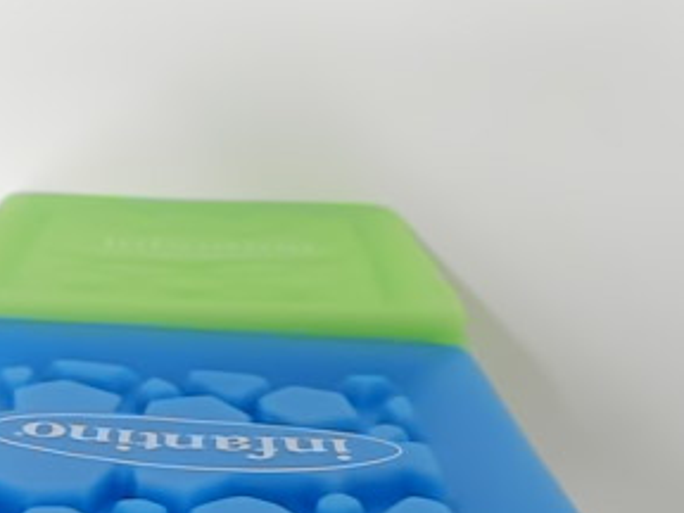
Pixel <521, 328> lies at roughly 0.18 metres from the camera.
The distance from the camera to pixel <533, 13> is 0.17 metres.
Relative to the camera, pixel <245, 302> sits at a depth of 0.12 metres.
In camera coordinates, pixel <585, 172> has a depth of 0.17 metres.
In camera coordinates, pixel <176, 340> has a depth of 0.11 metres.
The distance from the camera to pixel <526, 233> is 0.17 metres.
The distance from pixel <533, 13> to pixel <176, 340> is 0.08 metres.
